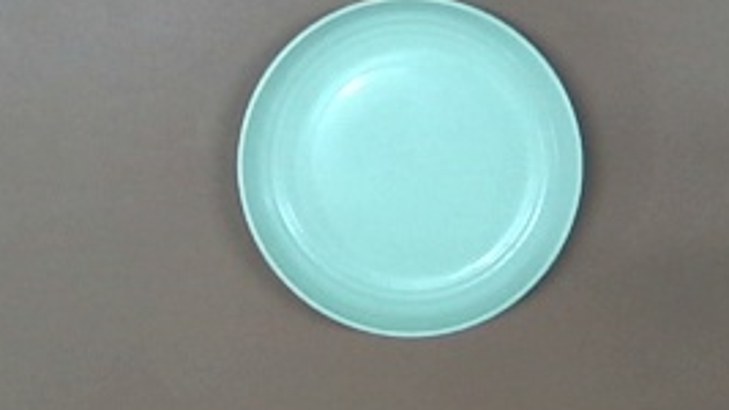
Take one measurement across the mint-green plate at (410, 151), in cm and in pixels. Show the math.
True size: about 19.9 cm
Opposite edges: (238, 165), (580, 165)
Apparent size = 580 - 238 = 342 px
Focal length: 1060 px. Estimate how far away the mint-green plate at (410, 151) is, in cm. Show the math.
Distance = focal length * true size / apparent size = 1060 * 19.9 / 342 = 61.7 cm
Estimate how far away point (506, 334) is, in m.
0.649
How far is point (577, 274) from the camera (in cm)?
64.4
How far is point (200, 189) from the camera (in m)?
0.645
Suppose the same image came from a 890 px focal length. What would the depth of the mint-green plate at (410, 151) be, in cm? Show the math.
Distance = focal length * true size / apparent size = 890 * 19.9 / 342 = 51.8 cm
